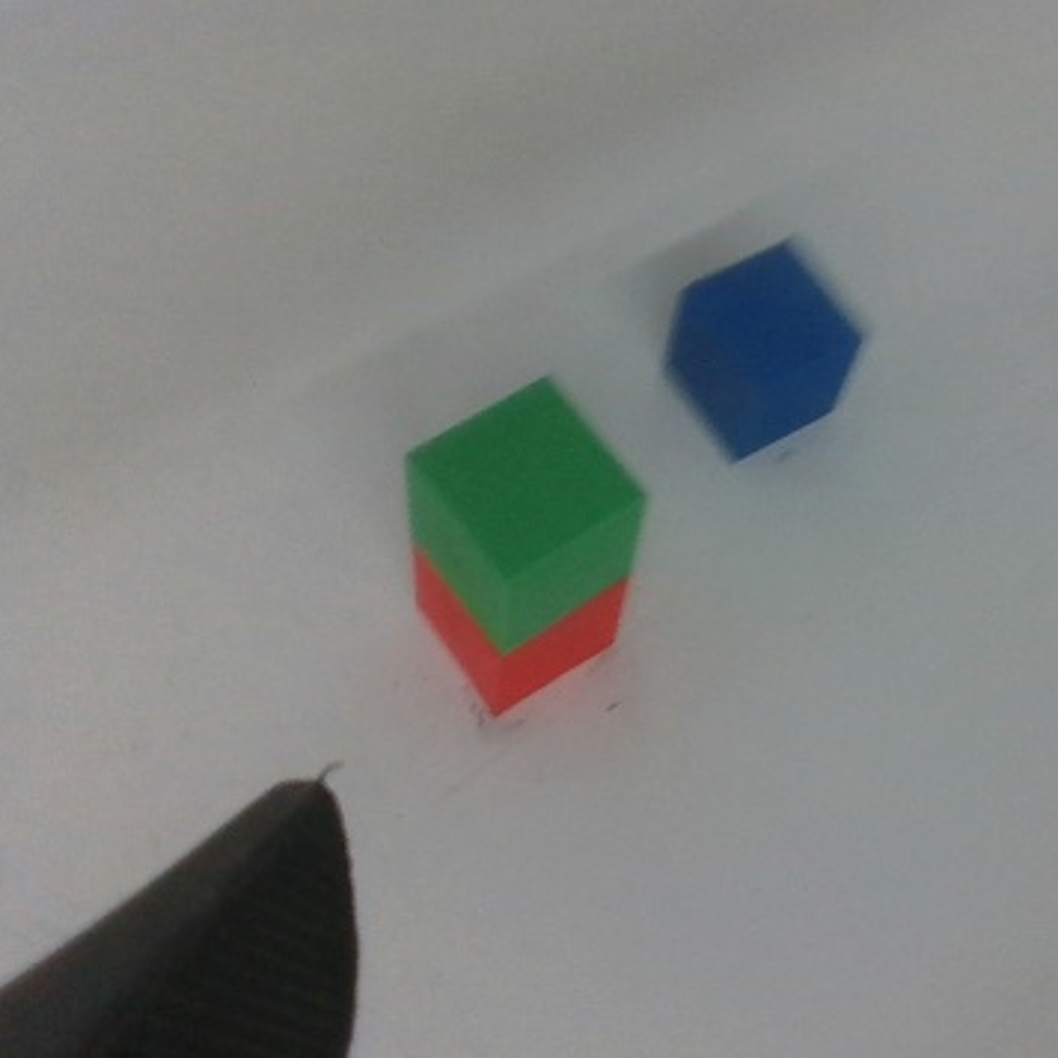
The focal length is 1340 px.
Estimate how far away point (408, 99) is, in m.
0.57
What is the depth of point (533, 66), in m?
0.59
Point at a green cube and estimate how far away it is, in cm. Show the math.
Pixel: (521, 491)
Endpoints: (466, 422), (583, 601)
Apparent size = √((583 - 466)² + (601 - 422)²) = 214 px
True size ≈ 6.4 cm
Depth = focal length · true size / apparent size = 1340 · 6.4 / 214 = 40.1 cm
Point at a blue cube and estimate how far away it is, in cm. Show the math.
Pixel: (765, 340)
Endpoints: (710, 277), (813, 420)
Apparent size = √((813 - 710)² + (420 - 277)²) = 176 px
True size ≈ 6.6 cm
Depth = focal length · true size / apparent size = 1340 · 6.6 / 176 = 50.2 cm
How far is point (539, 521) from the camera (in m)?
0.37
